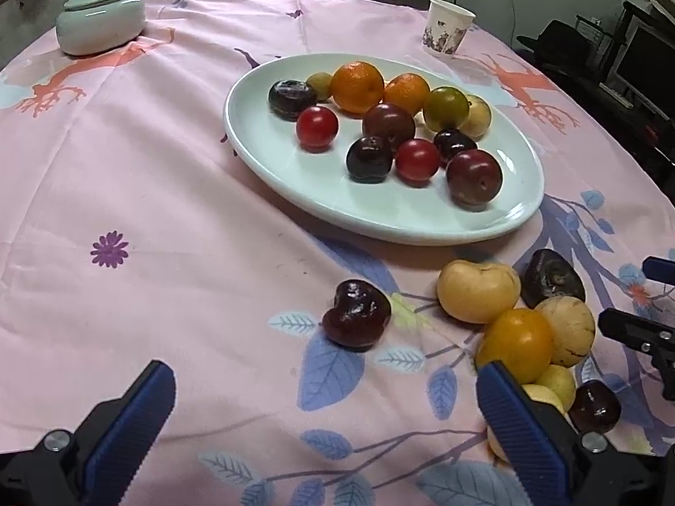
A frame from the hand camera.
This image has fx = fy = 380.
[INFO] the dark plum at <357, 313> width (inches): 1.1
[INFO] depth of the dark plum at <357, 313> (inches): 6.7
